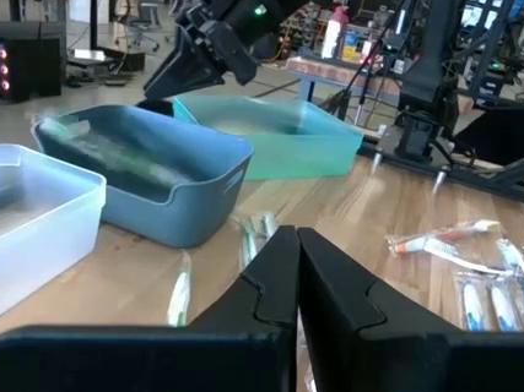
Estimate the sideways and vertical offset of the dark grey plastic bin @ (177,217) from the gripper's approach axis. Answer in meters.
left by 0.084 meters and down by 0.097 meters
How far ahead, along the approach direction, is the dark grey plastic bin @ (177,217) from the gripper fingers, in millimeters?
230 millimeters
